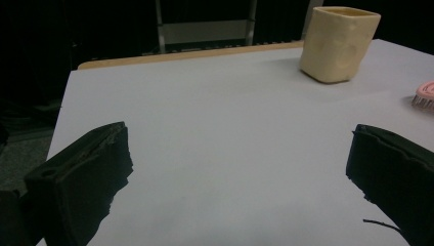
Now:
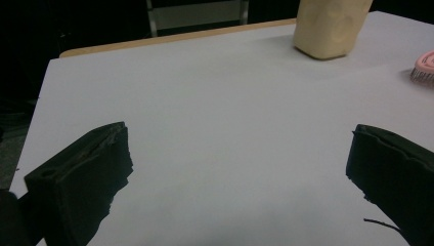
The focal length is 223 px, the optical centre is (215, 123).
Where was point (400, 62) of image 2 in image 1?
[400, 89]
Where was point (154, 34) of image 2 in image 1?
[162, 48]
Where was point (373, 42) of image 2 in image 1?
[374, 69]
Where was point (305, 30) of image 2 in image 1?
[312, 55]
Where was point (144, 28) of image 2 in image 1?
[153, 42]
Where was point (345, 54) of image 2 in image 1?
[348, 79]
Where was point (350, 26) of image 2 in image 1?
[354, 54]
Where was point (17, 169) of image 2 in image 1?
hidden
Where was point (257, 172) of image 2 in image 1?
[267, 187]
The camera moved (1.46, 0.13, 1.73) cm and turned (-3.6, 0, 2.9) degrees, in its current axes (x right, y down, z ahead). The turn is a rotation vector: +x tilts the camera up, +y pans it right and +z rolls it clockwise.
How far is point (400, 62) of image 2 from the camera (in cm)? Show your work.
In image 1: (400, 89)
Lens distortion: small
Without the rotation = (400, 89) rotated by (3.6, 0, -2.9) degrees = (400, 65)
Disparity in y = 65 - 62 = 3 px, too small to triangulate
Depth by eye: about 36.7 cm
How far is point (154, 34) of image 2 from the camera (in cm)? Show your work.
In image 1: (162, 48)
Lens distortion: small
Without the rotation = (162, 48) rotated by (3.6, 0, -2.9) degrees = (157, 35)
Disparity in x = 157 - 154 = 3 px, too small to triangulate
Depth by eye: about 160.9 cm
